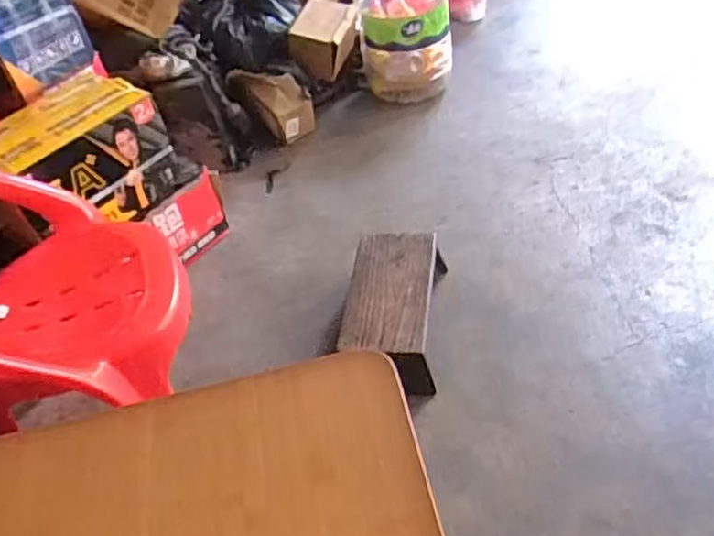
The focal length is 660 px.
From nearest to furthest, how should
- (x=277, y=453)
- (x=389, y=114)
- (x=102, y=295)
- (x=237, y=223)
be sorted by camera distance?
(x=277, y=453) < (x=102, y=295) < (x=237, y=223) < (x=389, y=114)

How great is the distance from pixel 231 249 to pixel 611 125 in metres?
1.051

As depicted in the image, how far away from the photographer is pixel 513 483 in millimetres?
1016

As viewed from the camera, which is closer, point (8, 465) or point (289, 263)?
point (8, 465)

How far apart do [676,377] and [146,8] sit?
1404 mm

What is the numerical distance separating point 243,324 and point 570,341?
0.648m

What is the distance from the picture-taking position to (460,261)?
4.704 feet

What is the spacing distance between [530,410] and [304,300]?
0.540 meters

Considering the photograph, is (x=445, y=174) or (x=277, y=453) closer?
(x=277, y=453)

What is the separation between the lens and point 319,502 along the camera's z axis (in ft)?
1.772

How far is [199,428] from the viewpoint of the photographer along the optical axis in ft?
1.999

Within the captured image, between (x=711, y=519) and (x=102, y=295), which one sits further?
(x=102, y=295)

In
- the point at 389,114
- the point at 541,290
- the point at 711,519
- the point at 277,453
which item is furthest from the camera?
the point at 389,114

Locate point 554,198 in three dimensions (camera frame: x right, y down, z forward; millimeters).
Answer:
(471, -165, 1566)

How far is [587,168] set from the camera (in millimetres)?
1629

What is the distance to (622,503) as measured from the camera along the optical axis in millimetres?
978

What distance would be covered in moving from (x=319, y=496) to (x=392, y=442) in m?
0.077

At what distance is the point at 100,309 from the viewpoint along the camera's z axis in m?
1.075

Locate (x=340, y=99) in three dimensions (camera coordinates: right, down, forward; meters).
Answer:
(-0.048, -0.520, 2.096)

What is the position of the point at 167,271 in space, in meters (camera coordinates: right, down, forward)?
(-0.308, 0.007, 1.103)

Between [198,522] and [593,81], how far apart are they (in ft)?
5.926

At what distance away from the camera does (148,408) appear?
0.638 metres

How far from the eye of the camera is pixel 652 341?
120.6 cm
